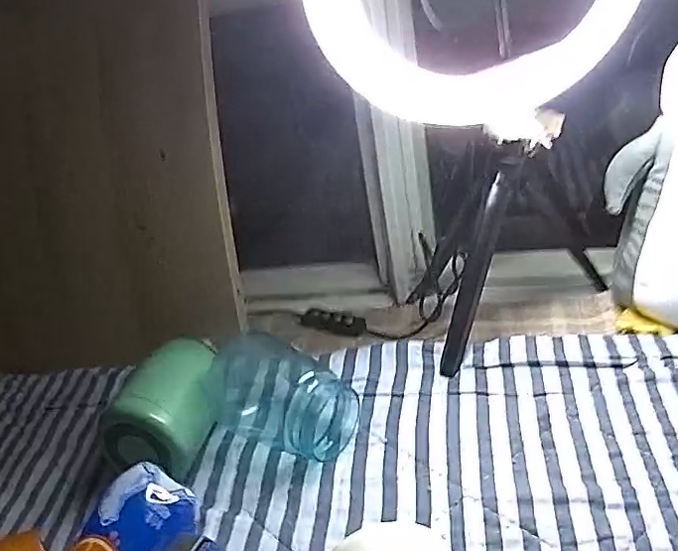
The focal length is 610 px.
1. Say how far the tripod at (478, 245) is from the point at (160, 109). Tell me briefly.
Going straight from the tripod at (478, 245) to the point at (160, 109) covers 303 millimetres.
